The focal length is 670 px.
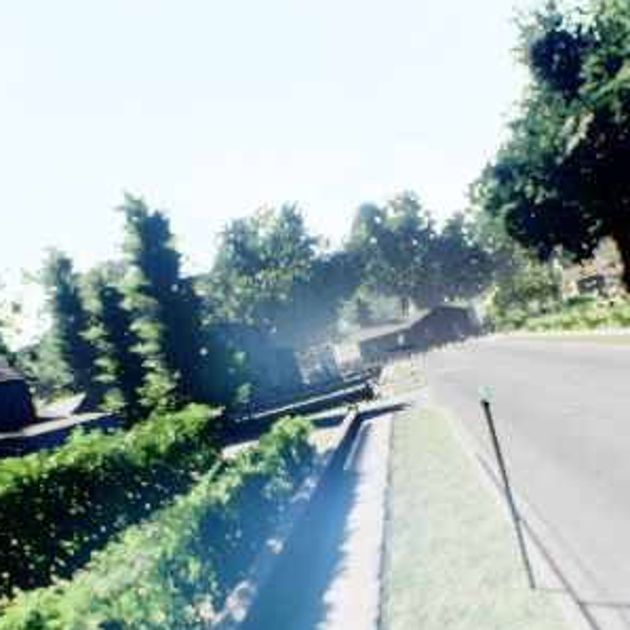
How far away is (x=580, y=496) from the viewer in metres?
10.4

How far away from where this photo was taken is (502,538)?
9.09 m

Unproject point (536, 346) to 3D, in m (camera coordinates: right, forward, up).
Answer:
(15.76, 47.77, -2.55)

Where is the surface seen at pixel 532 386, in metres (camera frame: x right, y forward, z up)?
(8.44, 25.86, -2.93)

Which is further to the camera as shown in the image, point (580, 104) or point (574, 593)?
point (580, 104)

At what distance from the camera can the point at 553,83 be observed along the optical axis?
158ft

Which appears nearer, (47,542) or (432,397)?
(47,542)

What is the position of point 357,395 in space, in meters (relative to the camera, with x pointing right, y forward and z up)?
(2.73, 42.49, -5.34)

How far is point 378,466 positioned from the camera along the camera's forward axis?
17369 millimetres

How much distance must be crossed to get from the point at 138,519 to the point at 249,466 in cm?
255

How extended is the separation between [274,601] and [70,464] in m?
6.14

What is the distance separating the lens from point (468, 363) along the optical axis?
163 feet

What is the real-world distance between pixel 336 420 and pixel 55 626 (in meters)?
29.8

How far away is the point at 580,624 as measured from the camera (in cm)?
603

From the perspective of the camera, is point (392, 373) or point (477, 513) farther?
point (392, 373)

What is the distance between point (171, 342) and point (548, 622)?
121 feet

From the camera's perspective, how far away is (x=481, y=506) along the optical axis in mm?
10957

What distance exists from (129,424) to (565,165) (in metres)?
40.7

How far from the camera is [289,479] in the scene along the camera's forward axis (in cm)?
1444

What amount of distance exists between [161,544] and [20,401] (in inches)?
1435

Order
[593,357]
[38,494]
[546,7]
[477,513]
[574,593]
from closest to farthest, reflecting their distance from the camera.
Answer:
[574,593] < [477,513] < [38,494] < [593,357] < [546,7]

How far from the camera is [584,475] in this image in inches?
455

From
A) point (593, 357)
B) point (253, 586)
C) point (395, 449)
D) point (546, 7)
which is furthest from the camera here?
point (546, 7)
